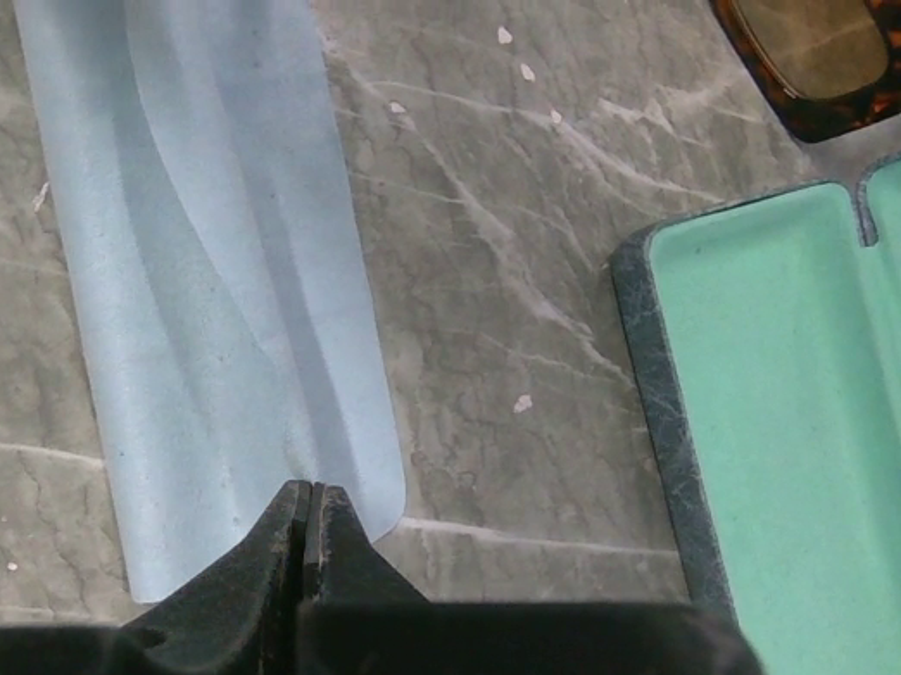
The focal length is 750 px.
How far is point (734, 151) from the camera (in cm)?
20.5
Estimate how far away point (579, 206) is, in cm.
19.4
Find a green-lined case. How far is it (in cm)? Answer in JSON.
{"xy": [846, 340], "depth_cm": 20.0}
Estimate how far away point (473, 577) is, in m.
0.186
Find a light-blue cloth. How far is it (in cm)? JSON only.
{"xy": [195, 168], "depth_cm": 16.6}
